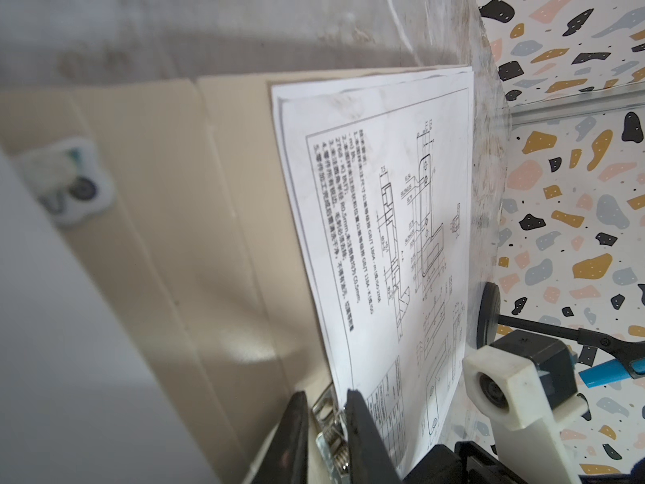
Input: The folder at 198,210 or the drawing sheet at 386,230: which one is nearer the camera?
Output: The folder.
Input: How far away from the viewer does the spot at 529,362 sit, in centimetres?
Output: ~12.6cm.
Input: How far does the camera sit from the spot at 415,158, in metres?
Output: ~0.154m.
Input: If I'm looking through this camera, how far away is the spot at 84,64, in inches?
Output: ~1.9in.
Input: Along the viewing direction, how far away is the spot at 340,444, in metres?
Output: ~0.117m.
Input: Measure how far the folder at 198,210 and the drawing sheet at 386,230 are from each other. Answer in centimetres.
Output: ~9.3cm.
